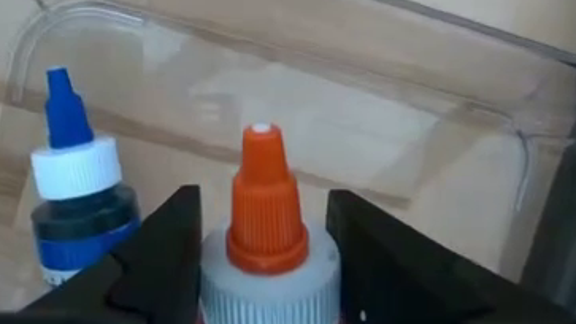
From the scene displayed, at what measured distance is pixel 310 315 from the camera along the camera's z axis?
9.0 cm

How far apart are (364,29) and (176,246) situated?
165 mm

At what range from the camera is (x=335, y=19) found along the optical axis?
21.4cm

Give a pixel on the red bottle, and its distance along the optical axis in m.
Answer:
(262,294), 0.088 m

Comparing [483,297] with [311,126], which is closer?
[483,297]

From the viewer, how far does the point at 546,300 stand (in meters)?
0.07

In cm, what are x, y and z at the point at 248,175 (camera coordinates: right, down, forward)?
(-0.7, 0.2, 8.8)

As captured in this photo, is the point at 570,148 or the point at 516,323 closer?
the point at 516,323

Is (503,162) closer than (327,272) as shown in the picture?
No

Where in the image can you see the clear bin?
(234,8)

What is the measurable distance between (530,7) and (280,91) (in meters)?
0.13

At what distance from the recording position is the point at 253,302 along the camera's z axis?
0.284 ft

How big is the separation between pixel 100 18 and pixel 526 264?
0.753ft

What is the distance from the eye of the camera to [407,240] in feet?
0.28

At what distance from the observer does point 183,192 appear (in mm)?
102

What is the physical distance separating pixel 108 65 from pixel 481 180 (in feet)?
0.58

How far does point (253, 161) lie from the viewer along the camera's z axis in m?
0.09

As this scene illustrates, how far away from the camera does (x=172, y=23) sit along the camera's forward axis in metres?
0.19

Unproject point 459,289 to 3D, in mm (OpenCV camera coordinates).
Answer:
(21, 16, 70)
